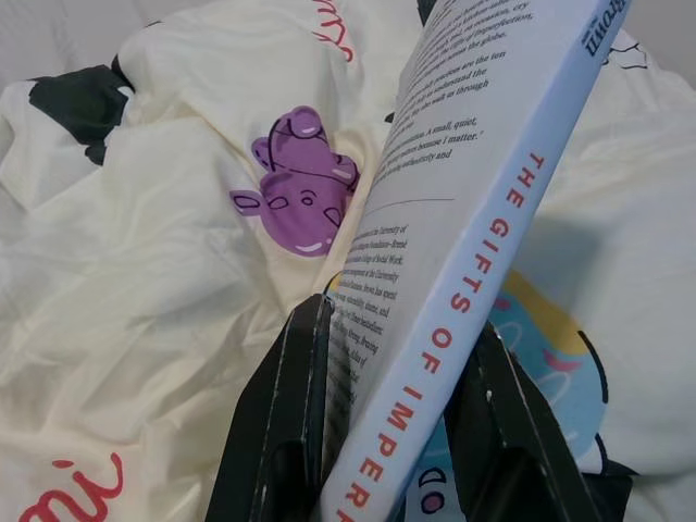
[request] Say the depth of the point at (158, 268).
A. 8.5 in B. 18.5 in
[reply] A
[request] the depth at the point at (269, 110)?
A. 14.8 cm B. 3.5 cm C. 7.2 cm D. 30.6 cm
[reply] D
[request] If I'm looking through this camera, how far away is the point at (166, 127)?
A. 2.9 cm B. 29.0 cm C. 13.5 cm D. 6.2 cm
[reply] B
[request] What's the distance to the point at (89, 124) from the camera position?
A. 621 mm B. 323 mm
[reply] B
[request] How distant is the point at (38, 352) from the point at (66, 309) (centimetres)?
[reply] 2.3 cm
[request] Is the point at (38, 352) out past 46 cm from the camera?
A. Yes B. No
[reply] B
